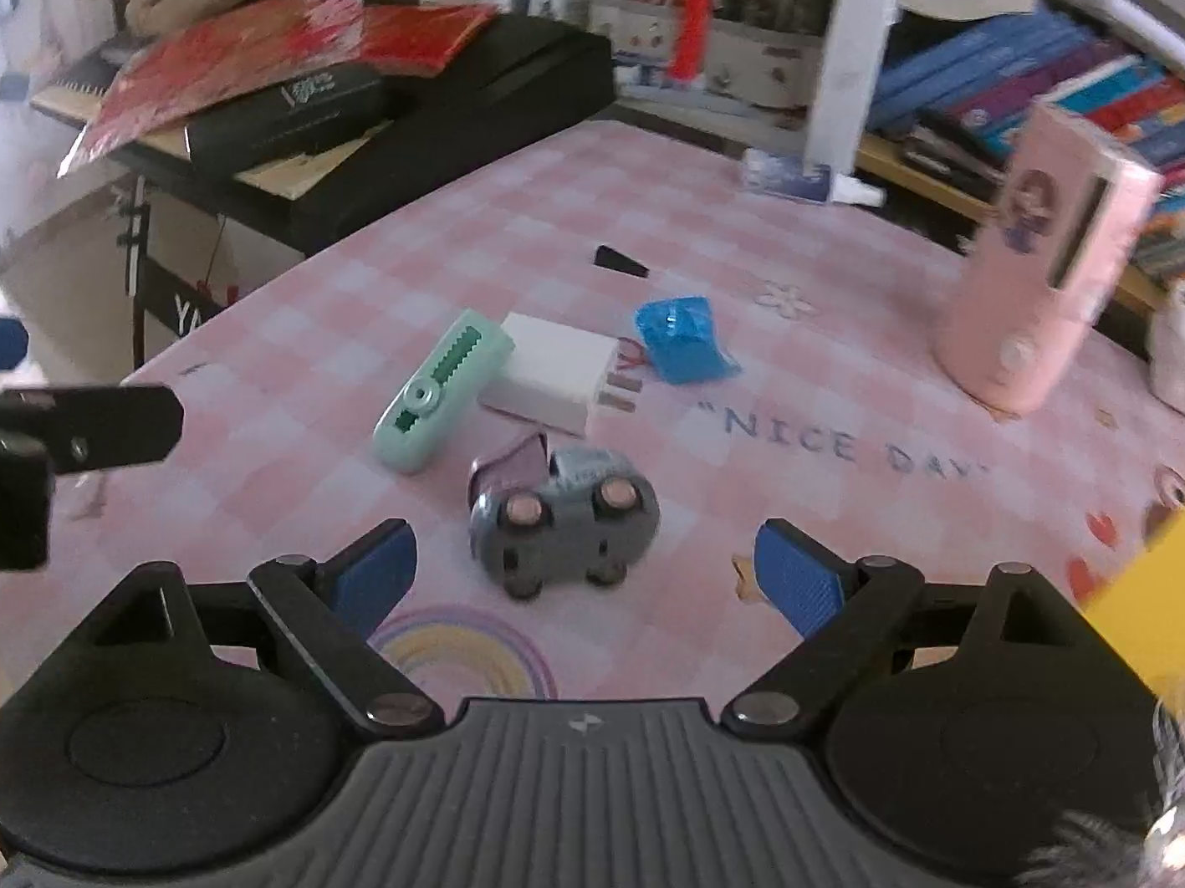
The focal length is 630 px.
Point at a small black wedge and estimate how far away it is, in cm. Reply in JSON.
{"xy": [616, 260], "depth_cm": 36.3}
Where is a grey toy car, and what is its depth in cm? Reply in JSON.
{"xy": [565, 528], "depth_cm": 18.7}
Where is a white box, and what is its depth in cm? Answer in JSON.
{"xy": [557, 369], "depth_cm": 26.0}
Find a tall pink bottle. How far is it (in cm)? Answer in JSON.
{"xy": [1039, 268], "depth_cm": 25.1}
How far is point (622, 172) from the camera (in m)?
0.469
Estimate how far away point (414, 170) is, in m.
0.409
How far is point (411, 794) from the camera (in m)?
0.043
